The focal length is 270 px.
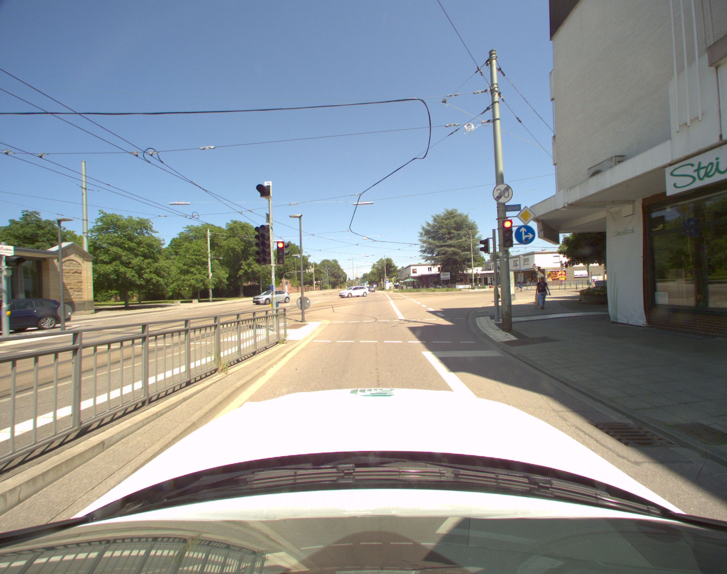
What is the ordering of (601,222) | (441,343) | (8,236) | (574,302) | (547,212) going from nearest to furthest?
(441,343) < (547,212) < (601,222) < (574,302) < (8,236)

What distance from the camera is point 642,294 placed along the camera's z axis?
705cm

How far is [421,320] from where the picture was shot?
37.9 ft

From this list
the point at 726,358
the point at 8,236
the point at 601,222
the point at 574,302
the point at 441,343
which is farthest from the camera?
the point at 8,236

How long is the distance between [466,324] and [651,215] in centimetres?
577

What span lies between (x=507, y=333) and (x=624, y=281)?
11.1 feet

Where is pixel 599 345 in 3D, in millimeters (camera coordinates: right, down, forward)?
(4918, 1257, 5796)

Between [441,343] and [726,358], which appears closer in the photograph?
[726,358]

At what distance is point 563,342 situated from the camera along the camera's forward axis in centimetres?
633

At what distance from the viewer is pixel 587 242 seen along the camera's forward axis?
1393 centimetres

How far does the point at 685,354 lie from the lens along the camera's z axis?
473 cm

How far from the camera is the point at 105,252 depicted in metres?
24.9

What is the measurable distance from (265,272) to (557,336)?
49.8m

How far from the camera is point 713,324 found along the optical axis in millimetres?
5676

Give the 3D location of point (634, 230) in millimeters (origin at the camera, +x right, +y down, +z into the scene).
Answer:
(7002, -1425, 7177)

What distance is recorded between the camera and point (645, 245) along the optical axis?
275 inches

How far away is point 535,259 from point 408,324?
55014 millimetres

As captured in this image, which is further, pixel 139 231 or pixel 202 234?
pixel 202 234

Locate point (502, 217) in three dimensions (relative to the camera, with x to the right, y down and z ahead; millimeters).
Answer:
(4069, -2026, 8246)

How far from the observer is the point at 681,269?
6.43m

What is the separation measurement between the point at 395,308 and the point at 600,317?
420 inches

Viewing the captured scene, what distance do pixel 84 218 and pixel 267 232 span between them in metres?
24.0

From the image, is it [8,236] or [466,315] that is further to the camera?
[8,236]
